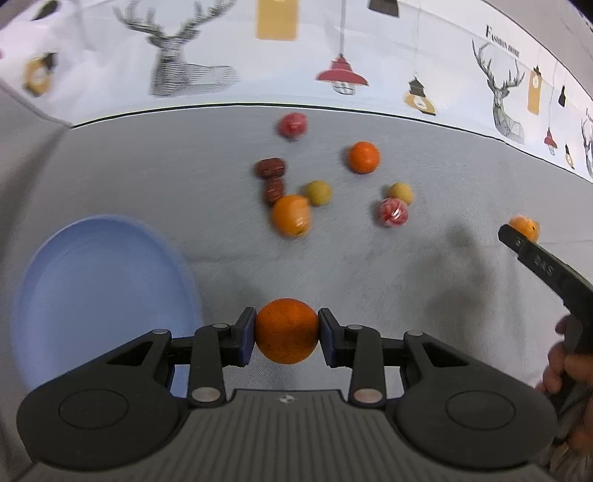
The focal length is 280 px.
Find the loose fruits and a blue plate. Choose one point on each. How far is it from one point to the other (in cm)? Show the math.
Loose fruits: pixel (291, 215), depth ≈ 24.3 cm
Blue plate: pixel (56, 282), depth ≈ 19.2 cm
Gap in the image plane ≈ 23.3 cm
Depth gap = 24.3 - 19.2 = 5.1 cm
Straight-line distance = sqrt(gap in the image plane^2 + depth gap^2) = sqrt(23.3^2 + 5.1^2) = 23.9 cm
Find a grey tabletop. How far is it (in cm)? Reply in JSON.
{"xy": [371, 267], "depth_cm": 25.6}
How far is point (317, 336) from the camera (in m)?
0.134
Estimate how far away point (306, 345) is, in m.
0.131
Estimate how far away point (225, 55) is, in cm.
31.8
